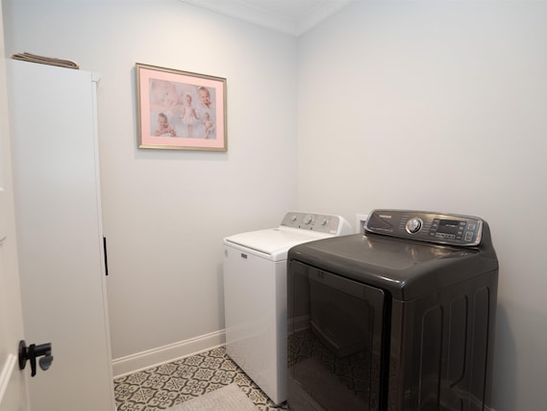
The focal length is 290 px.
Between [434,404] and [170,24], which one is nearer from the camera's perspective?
[434,404]

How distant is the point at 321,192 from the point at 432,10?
1284 millimetres

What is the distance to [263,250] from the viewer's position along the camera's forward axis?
1.59 metres

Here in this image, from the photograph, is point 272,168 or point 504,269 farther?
point 272,168

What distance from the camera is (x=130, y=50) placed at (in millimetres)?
1812

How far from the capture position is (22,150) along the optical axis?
4.01ft

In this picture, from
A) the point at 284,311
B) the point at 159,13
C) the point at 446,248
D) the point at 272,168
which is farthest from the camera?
the point at 272,168

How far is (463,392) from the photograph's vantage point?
3.85ft

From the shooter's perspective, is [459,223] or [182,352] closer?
[459,223]

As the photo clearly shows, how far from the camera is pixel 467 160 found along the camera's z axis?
1476mm

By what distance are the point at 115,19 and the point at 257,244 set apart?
160 cm

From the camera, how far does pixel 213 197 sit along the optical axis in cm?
217

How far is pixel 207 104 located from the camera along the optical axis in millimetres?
2079

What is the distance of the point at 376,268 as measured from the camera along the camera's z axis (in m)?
1.04

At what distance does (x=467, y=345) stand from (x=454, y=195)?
2.36 feet

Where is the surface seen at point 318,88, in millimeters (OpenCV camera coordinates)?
(350, -916, 2294)

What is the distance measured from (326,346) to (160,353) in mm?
1326

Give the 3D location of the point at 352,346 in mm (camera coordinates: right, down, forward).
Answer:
(299, 534, 1120)

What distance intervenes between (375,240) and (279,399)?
1030 mm

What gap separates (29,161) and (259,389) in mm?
1717

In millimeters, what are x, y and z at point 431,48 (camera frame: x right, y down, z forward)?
(847, -844, 1593)

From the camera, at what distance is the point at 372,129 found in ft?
6.29

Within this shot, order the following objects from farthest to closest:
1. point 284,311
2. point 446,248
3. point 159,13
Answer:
point 159,13
point 284,311
point 446,248
